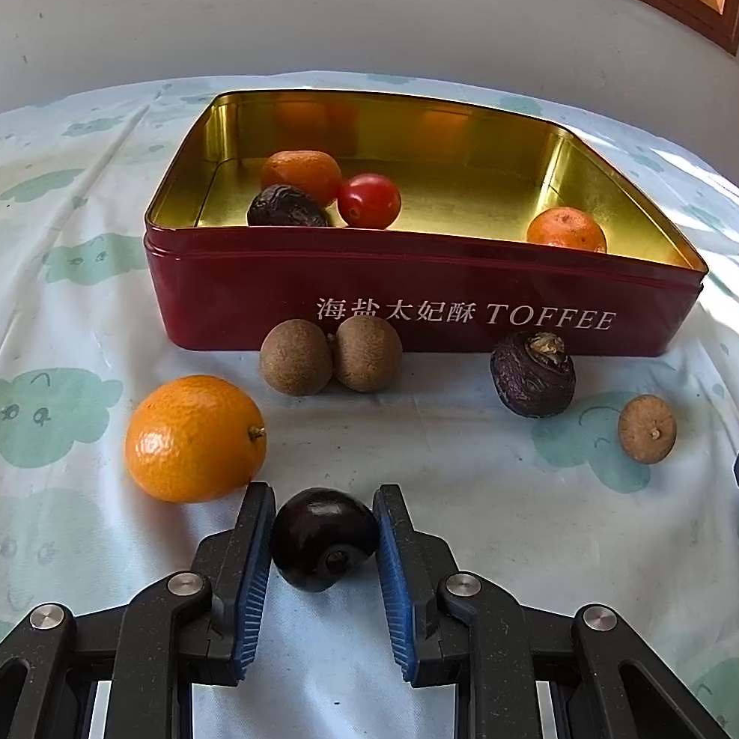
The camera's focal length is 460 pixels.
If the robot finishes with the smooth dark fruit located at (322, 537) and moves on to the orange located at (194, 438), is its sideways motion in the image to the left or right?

left

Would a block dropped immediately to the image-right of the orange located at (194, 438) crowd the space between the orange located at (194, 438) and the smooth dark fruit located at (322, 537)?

yes

